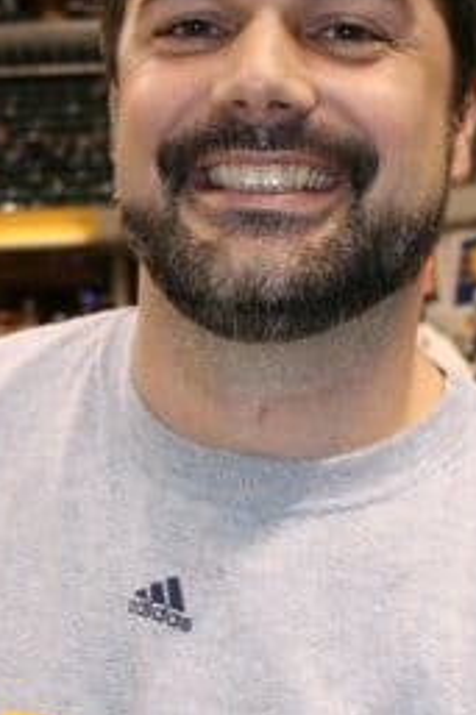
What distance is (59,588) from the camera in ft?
4.31

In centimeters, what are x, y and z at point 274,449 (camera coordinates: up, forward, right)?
(-7, 131, 3)

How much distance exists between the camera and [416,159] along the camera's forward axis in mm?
1345

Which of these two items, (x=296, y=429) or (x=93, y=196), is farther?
(x=93, y=196)

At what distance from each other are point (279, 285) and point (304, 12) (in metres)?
0.22

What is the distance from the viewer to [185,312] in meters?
1.31

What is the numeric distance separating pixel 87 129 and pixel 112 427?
2787 cm

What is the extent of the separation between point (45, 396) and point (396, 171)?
1.21 ft

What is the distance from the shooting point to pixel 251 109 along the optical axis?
1.31 metres

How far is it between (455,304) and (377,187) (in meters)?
23.9

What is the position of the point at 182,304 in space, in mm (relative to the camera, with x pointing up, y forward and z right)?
(41, 1309, -44)

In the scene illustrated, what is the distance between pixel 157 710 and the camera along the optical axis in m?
1.22

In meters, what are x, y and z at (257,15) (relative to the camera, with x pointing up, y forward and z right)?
(0.27, 1.32, 0.02)

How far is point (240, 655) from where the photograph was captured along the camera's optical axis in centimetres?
123

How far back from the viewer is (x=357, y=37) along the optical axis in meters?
1.34

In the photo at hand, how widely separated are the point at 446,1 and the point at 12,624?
2.06 feet

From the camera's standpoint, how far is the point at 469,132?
150 cm

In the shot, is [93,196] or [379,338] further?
[93,196]

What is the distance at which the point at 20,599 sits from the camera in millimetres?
1317

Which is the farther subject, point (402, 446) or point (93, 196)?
point (93, 196)

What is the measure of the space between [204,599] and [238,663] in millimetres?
58
